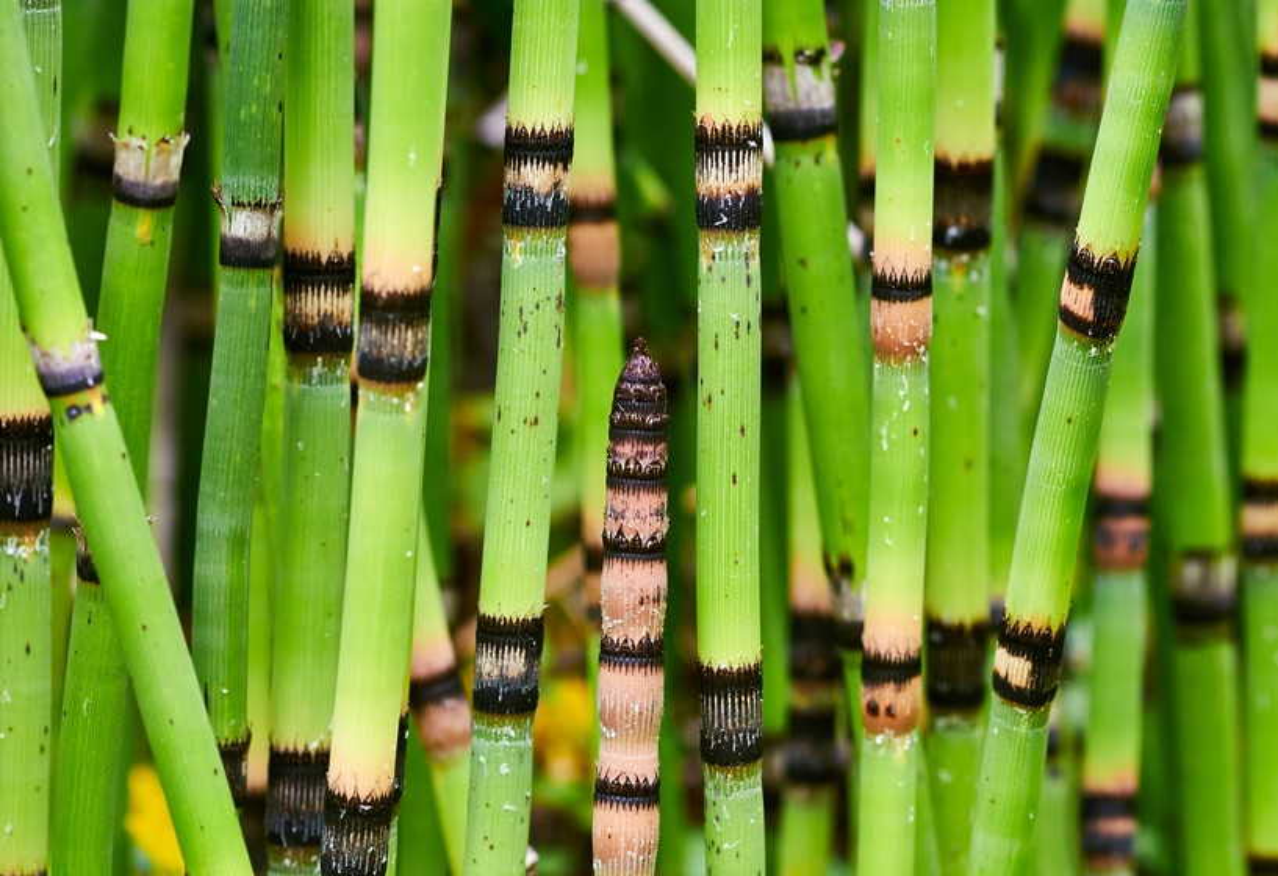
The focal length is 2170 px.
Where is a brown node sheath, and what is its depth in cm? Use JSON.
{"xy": [729, 175], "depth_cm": 29.6}
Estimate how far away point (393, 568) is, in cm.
29.2
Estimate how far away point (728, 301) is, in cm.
29.6
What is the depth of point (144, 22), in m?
0.300
